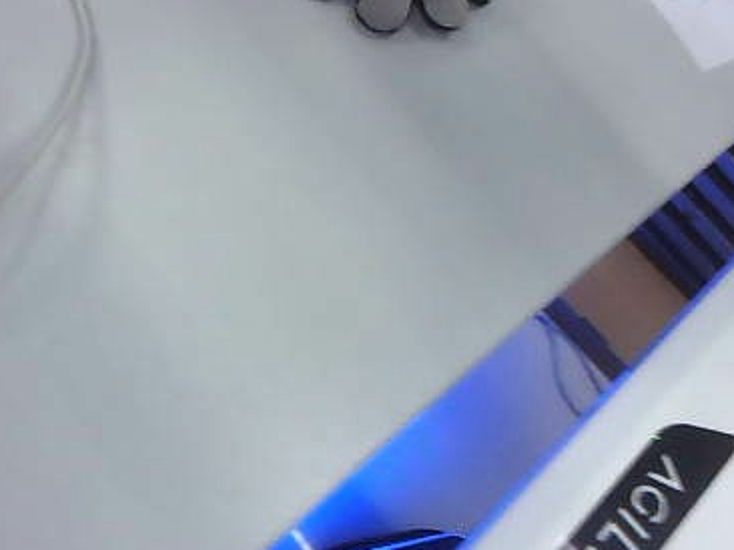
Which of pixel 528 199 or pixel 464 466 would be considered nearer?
pixel 464 466

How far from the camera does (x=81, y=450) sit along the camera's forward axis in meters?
0.282

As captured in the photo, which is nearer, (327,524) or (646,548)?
(327,524)

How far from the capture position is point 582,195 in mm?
394

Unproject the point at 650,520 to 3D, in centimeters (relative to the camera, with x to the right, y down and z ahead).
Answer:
(10.3, 8.9, 33.3)

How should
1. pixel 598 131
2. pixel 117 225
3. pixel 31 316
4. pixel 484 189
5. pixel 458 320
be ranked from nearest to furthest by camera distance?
1. pixel 31 316
2. pixel 117 225
3. pixel 458 320
4. pixel 484 189
5. pixel 598 131

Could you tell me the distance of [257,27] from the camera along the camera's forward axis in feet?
1.229

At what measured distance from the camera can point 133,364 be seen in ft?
0.980

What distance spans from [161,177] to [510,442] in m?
0.159

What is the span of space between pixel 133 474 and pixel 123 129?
12.7cm

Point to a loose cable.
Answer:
[17,169]

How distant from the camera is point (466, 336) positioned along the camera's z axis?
345mm

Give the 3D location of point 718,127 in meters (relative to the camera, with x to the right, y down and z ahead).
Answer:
(0.171, -0.072, 0.441)

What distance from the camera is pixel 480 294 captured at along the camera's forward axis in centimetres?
35.5

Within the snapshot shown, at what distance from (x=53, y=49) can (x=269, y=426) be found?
16.2 centimetres

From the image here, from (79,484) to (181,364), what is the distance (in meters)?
0.049

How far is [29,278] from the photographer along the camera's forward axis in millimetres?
299

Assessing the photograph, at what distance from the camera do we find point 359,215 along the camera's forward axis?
0.352 metres
